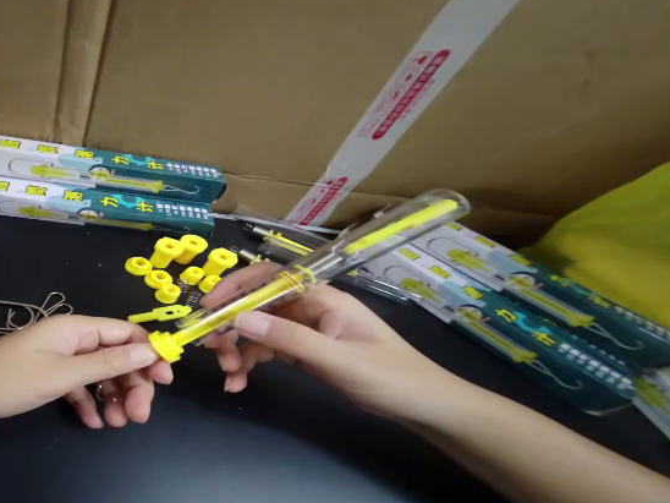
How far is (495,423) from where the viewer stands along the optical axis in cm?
24.0

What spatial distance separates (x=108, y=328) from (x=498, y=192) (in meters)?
0.450

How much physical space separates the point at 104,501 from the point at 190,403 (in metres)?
0.110

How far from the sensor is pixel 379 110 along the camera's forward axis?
404mm

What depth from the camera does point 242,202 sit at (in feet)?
1.424

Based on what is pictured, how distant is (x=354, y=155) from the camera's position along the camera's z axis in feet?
1.427

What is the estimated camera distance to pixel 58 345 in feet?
0.514

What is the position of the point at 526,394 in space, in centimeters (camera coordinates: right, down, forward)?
(14.0, 16.0, 45.5)

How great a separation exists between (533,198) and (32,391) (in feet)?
1.767

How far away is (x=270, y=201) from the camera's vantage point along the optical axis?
449mm

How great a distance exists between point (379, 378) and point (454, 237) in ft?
0.956

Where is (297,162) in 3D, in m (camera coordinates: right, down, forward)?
(-0.031, -0.109, 0.419)

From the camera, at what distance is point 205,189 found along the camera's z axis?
368 mm

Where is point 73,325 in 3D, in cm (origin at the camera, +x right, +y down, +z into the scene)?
(-11.5, 4.8, 16.7)

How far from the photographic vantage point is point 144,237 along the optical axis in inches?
13.30

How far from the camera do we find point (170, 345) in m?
0.192
